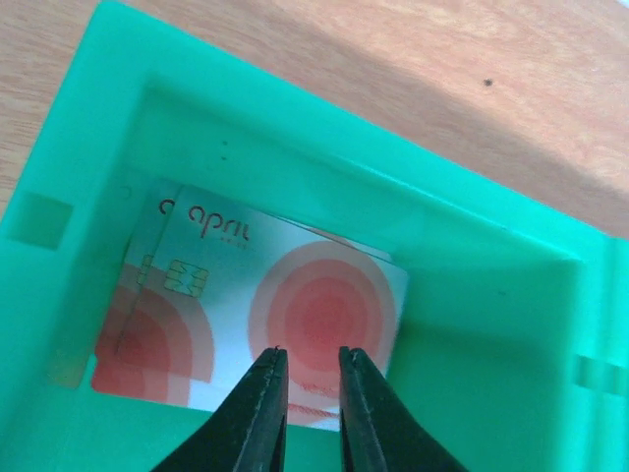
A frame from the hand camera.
If I'm looking through this camera, how far away is the point at x=284, y=57, in centimeters?
Answer: Roughly 15.4 cm
If I'm looking through this camera, how far away is the point at x=122, y=363, in centimeters?
Answer: Roughly 10.6 cm
If I'm looking through this camera, how far away is the point at x=277, y=195, in centimeters?
Answer: Roughly 10.3 cm
If I'm looking through this camera, how far away is the point at x=128, y=422, in centimeters?
Answer: Roughly 11.9 cm
If I'm looking through this camera, how far away is the point at x=471, y=114, in centimeters?
Answer: Roughly 18.9 cm
If I'm looking through this camera, how far away is the point at x=164, y=203, in centimeters?
Answer: Roughly 11.2 cm
Along the viewing direction, how far away is the point at x=290, y=252, in centimeters?
Answer: Roughly 12.4 cm
